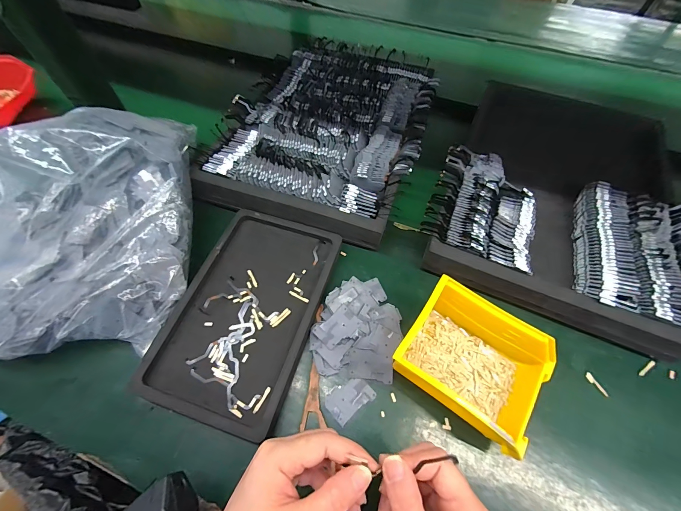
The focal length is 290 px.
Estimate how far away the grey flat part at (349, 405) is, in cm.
31.2
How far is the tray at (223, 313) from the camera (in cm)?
34.8
